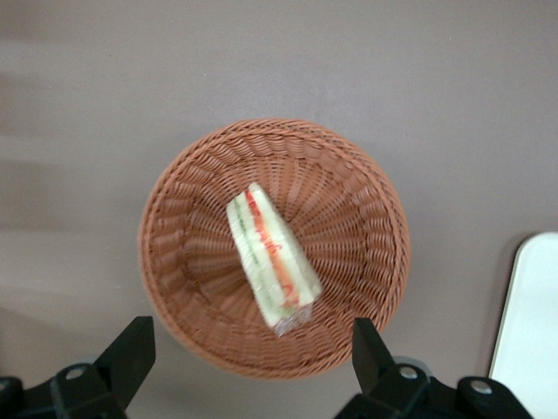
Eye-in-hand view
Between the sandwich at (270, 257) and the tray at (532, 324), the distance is 0.355 meters.
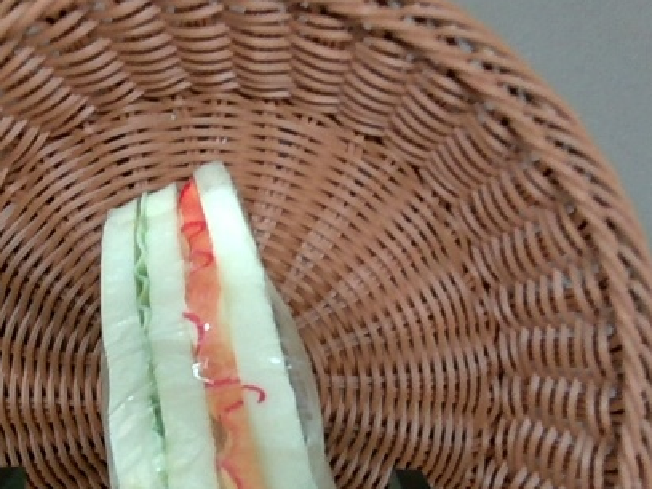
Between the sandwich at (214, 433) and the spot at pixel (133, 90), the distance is 0.132 meters.
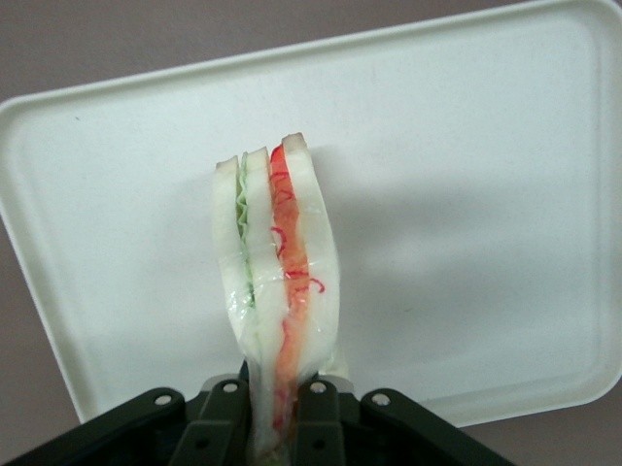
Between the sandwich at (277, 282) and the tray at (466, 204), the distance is 0.164 meters.
